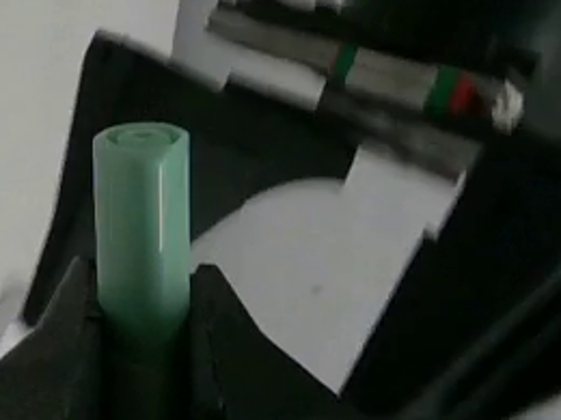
Q1. how far apart pixel x=300, y=261 and pixel x=48, y=386
In millimeters, please. Tell me briefly.
A1. Around 655 mm.

Q2. pixel x=300, y=261 or pixel x=48, y=386 nearer to camera
Tell me briefly.
A2. Pixel x=48, y=386, I think.

Q3. From the camera, how far is pixel x=61, y=233 in millimeters? Tell me briefly.
A3. Approximately 206 mm.

